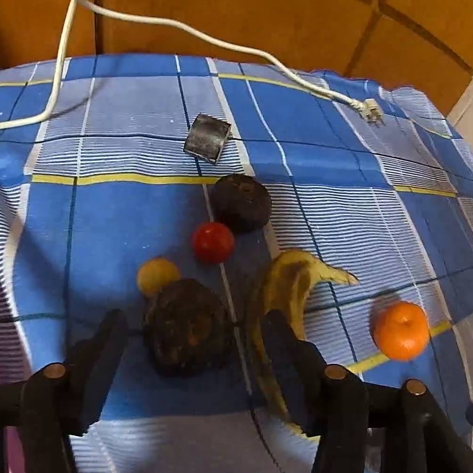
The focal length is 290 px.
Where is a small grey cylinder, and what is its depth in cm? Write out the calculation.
Location: (206, 137)
Edges: (189, 129), (225, 146)
Apparent size = sqrt((225 - 189)^2 + (146 - 129)^2) = 40 px
Actual size ≈ 2.9 cm
Distance from the camera = focal length * actual size / apparent size = 290 * 2.9 / 40 = 21.0 cm
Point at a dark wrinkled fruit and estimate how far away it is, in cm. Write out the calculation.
Location: (189, 331)
Edges: (170, 282), (202, 372)
Apparent size = sqrt((202 - 170)^2 + (372 - 282)^2) = 96 px
Actual size ≈ 4.7 cm
Distance from the camera = focal length * actual size / apparent size = 290 * 4.7 / 96 = 14.2 cm
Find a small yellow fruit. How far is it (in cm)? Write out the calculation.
Location: (157, 276)
Edges: (137, 286), (174, 263)
Apparent size = sqrt((174 - 137)^2 + (286 - 263)^2) = 44 px
Actual size ≈ 2.4 cm
Distance from the camera = focal length * actual size / apparent size = 290 * 2.4 / 44 = 15.8 cm
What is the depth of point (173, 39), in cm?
31.1
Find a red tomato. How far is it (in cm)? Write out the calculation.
Location: (213, 241)
Edges: (192, 241), (234, 245)
Apparent size = sqrt((234 - 192)^2 + (245 - 241)^2) = 42 px
Actual size ≈ 2.5 cm
Distance from the camera = focal length * actual size / apparent size = 290 * 2.5 / 42 = 17.3 cm
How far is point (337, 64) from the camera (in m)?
0.367
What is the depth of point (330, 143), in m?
0.274
